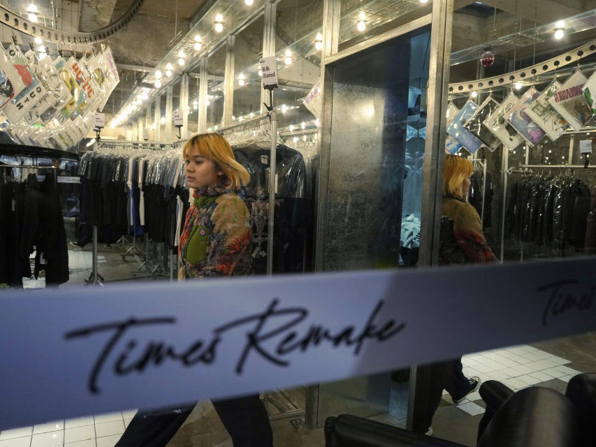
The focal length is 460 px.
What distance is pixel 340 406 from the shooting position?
2889 mm

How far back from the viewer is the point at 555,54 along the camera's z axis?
2.31 metres

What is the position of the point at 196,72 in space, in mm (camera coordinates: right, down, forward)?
(-1430, -2127, 6463)

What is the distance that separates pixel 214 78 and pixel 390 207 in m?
3.81

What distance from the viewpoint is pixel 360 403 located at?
2.90 metres

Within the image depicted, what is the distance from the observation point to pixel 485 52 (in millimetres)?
2330

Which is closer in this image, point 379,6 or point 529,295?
point 529,295

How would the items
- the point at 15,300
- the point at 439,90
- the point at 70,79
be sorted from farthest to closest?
the point at 70,79 > the point at 439,90 > the point at 15,300

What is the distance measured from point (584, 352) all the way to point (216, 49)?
16.1 feet

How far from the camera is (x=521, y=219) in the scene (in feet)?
7.62

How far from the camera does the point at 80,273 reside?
652cm

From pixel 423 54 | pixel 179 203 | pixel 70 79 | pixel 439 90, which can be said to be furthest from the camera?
pixel 70 79

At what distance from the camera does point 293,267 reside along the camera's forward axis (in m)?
2.93

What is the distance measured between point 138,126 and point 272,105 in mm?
10099

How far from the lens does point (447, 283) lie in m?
0.49

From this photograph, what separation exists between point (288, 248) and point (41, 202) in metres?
2.60

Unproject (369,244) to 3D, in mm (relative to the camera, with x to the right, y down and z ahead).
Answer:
(449, 130, 2865)

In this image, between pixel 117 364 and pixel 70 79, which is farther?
pixel 70 79

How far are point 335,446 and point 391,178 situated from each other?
1883 mm

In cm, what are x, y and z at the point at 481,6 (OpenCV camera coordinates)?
(91, -107, 224)

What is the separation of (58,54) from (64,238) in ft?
11.1

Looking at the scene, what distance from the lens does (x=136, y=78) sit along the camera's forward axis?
807cm

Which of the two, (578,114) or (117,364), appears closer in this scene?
(117,364)
